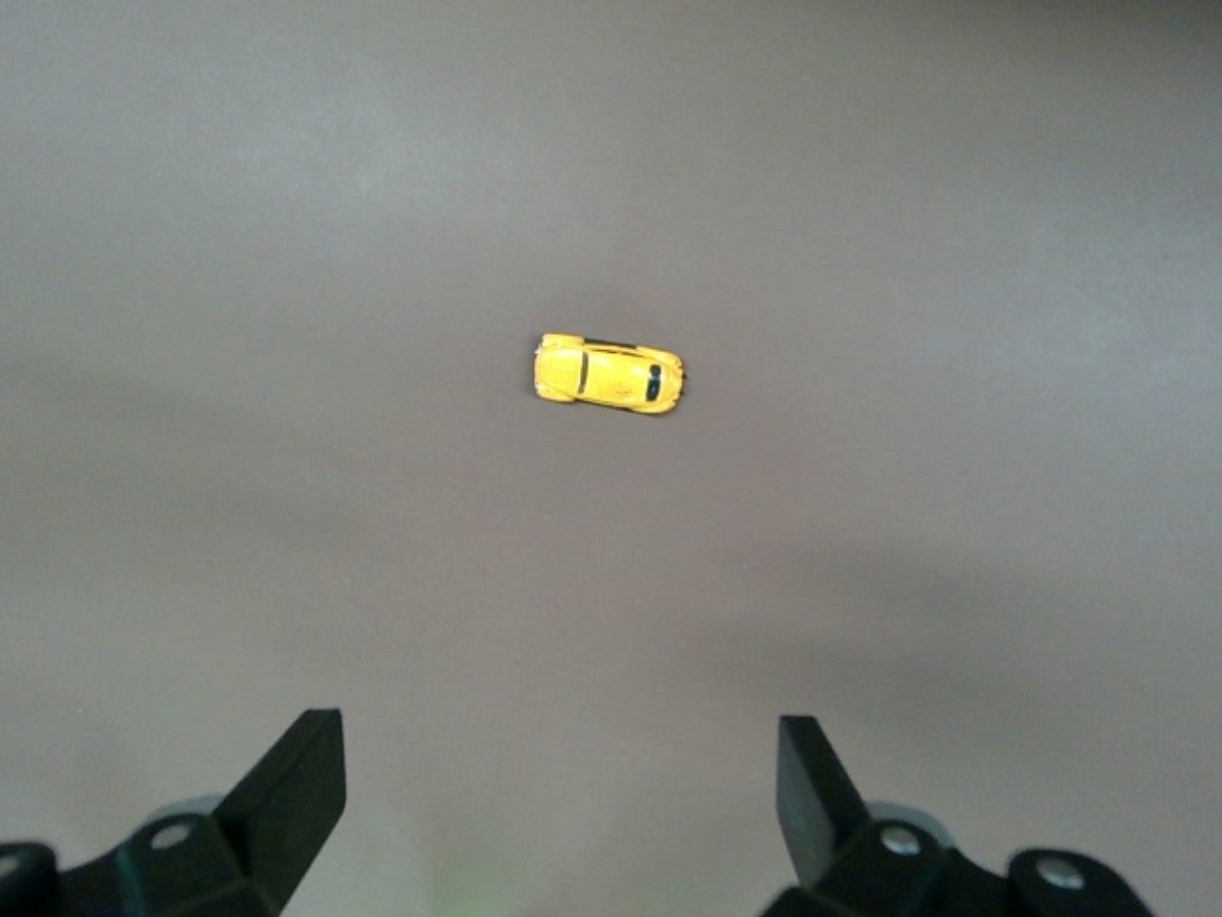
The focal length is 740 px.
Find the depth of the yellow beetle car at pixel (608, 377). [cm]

51.7 cm

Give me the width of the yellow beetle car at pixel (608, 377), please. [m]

0.046 m

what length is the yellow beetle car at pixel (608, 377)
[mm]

108 mm

